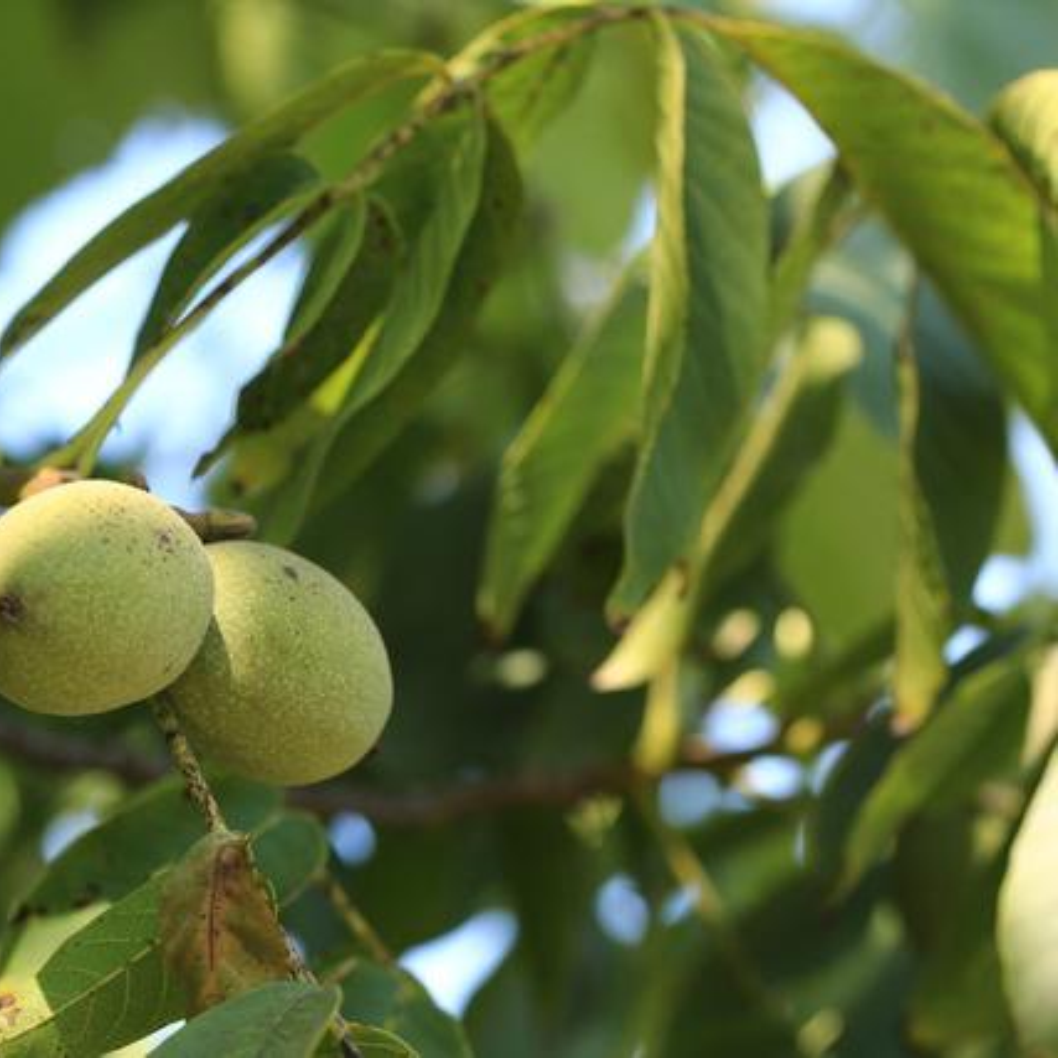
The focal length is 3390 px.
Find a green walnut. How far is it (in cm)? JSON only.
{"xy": [85, 598], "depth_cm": 54.9}
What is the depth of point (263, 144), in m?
0.645
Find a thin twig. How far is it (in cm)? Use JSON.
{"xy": [313, 801], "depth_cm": 81.4}
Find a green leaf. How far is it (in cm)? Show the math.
Location: (695, 308)
Opposite edges: (630, 610), (709, 40)
Size in pixels = sqrt((709 - 630)^2 + (610 - 40)^2) = 575 px
True size ≈ 10.9 cm
Depth = focal length * true size / size in pixels = 3390 * 10.9 / 575 = 64.3 cm
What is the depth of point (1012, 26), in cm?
91.8
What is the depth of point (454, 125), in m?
0.674
